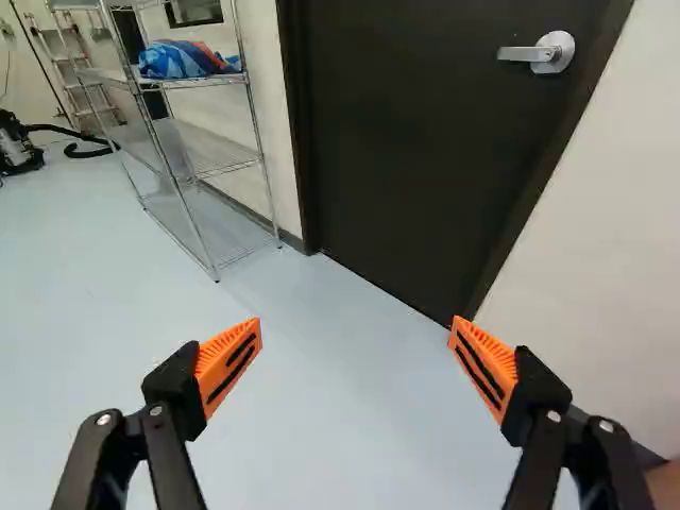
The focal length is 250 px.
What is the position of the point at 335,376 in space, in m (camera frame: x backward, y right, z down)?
(-0.948, -0.052, 0.413)

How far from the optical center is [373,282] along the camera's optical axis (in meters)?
1.345

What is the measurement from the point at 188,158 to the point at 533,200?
4.432 ft

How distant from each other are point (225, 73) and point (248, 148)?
0.363 m

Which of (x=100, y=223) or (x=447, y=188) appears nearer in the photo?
(x=447, y=188)

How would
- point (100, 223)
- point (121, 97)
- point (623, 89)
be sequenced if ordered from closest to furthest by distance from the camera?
point (623, 89), point (100, 223), point (121, 97)

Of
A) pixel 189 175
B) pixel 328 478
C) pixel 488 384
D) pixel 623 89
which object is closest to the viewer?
pixel 488 384

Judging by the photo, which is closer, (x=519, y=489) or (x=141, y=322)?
(x=519, y=489)

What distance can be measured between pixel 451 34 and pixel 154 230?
195.5 cm

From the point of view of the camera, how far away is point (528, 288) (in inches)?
28.65

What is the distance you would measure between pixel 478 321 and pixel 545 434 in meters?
0.906

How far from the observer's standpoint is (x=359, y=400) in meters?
0.884

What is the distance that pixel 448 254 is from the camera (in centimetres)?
94.3

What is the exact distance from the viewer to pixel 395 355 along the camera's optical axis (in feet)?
3.331

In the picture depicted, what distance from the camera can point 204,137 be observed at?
143.5 cm

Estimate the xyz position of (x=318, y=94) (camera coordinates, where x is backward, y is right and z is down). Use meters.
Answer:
(-1.001, -0.122, -0.688)

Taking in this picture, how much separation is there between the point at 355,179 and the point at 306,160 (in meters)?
0.280

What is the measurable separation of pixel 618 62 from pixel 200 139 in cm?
166.9

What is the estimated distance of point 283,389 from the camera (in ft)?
2.991

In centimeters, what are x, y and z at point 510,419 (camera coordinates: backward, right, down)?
(-11.6, 7.5, 7.1)

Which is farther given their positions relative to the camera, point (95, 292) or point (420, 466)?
point (95, 292)

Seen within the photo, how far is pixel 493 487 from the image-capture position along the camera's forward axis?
0.701m

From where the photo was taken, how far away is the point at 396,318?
1161mm
